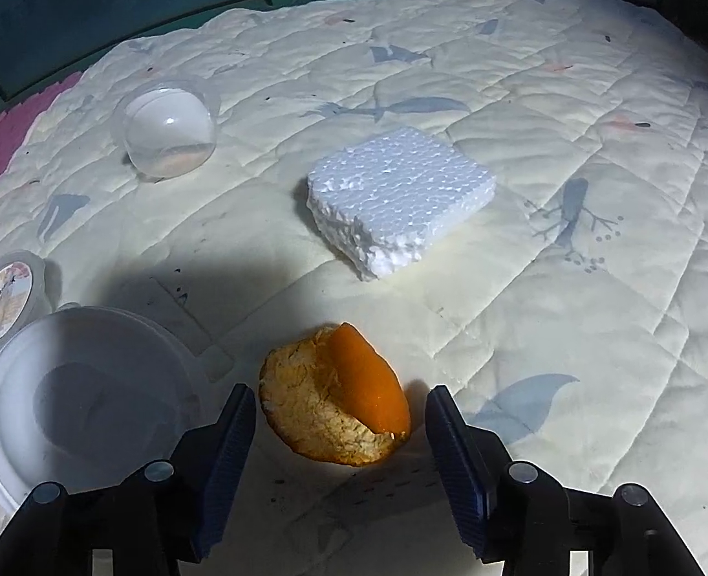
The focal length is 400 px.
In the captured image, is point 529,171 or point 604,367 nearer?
point 604,367

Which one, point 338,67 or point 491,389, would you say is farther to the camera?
point 338,67

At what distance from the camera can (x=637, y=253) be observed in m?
0.149

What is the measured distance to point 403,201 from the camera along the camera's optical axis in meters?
0.144

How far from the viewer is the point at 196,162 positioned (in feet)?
0.723

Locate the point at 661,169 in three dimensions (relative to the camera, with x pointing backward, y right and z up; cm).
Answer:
(-17.7, 18.4, 7.1)

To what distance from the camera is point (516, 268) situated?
154 millimetres

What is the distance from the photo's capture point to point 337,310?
15.3 cm

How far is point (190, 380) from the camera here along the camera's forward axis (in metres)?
0.117

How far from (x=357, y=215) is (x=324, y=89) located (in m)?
0.160

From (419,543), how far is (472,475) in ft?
0.145

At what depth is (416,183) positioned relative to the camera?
0.149 m

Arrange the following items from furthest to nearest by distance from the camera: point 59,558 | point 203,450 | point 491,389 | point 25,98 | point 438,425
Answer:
point 25,98 → point 491,389 → point 438,425 → point 203,450 → point 59,558

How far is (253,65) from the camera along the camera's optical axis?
0.984ft

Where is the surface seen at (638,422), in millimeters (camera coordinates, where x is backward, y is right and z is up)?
(-110, 103, -48)

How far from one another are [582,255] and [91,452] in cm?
19.7

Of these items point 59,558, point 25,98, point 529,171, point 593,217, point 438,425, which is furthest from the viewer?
point 25,98

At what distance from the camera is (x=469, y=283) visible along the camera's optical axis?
15.3cm

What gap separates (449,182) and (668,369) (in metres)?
0.116

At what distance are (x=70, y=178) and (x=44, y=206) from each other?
0.031 meters

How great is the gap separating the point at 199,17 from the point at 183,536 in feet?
1.957

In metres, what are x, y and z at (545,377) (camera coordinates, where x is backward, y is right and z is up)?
(-0.127, 0.068, -0.031)
